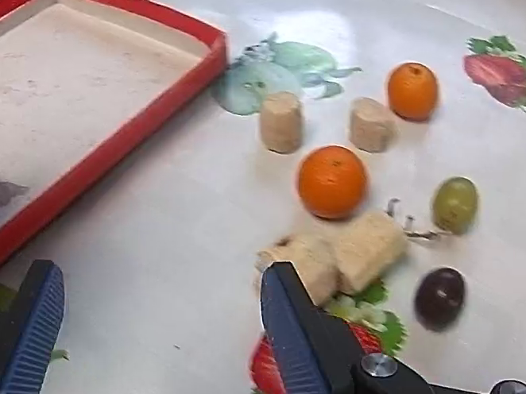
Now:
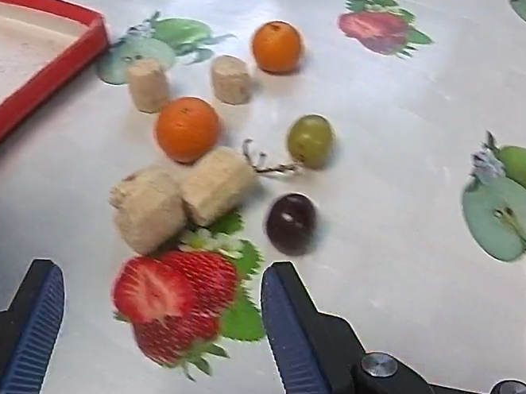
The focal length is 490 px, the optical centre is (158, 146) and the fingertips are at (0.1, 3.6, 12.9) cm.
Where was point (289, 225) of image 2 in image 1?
[442, 303]
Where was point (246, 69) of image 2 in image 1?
[387, 115]
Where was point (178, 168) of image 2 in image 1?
[322, 227]
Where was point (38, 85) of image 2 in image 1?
[156, 110]
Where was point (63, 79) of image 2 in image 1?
[181, 104]
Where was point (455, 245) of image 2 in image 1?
out of view
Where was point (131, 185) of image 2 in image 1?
[286, 251]
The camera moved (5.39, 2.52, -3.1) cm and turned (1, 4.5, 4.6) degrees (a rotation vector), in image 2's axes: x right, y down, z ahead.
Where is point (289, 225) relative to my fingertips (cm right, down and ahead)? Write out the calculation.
Match in image 1: (442, 303)
Lens distortion: too large to triangulate
Estimated depth ≈ 21.7 cm
Right of the camera ≈ 6.0 cm
Down from the camera ≈ 3.6 cm
From the fingertips = (right, down, depth) - fingertips = (6.0, 3.6, 21.7) - (0.1, 3.6, 12.9) = (5.9, 0.0, 8.8) cm
Between the fingers? no
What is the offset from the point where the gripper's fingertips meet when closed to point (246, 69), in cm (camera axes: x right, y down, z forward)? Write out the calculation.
Match in image 1: (387, 115)
Lens distortion: too large to triangulate
Estimated depth ≈ 29.5 cm
Right of the camera = (x - centre x) · depth / focal length = (246 - 158) · 29.5 / 490 = 5.3 cm
Down from the camera = (y - centre y) · depth / focal length = (69 - 146) · 29.5 / 490 = -4.6 cm
From the fingertips = (right, down, depth) - fingertips = (5.3, -4.6, 29.5) - (0.1, 3.6, 12.9) = (5.2, -8.2, 16.6) cm
Between the fingers? no
